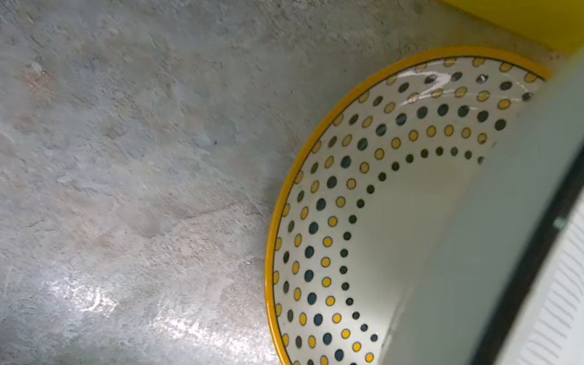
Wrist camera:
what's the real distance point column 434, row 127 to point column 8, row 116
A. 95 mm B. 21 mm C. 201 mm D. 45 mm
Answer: C
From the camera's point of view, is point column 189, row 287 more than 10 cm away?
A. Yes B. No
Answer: A
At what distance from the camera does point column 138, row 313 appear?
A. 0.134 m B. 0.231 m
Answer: B
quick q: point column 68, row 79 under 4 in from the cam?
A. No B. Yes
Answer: A
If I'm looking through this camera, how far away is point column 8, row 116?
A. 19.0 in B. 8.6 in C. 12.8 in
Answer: B
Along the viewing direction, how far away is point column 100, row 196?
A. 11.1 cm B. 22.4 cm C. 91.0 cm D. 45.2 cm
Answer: B
